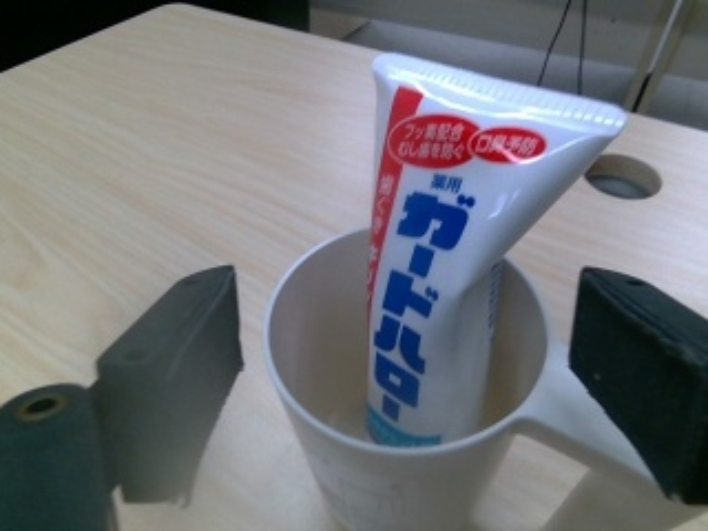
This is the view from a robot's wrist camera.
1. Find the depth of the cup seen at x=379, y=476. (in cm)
12 cm
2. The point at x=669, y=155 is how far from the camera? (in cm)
33 cm
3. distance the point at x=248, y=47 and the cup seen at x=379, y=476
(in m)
0.47 m
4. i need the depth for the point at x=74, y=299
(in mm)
270 mm
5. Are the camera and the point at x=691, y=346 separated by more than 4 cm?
yes
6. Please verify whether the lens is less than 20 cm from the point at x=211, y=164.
no
